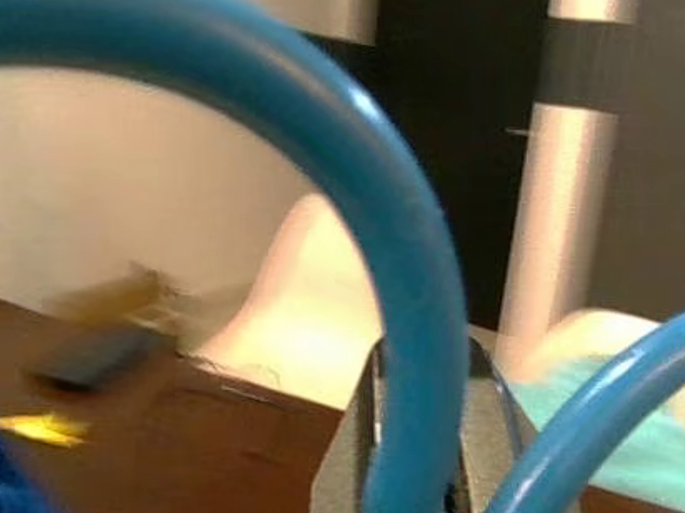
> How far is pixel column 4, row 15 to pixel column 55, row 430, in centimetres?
60.7
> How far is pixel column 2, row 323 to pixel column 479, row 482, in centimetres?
86.3
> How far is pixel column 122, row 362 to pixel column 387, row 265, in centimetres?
72.1
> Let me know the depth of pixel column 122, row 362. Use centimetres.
73.4
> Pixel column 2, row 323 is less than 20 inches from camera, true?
No
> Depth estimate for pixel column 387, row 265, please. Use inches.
2.5
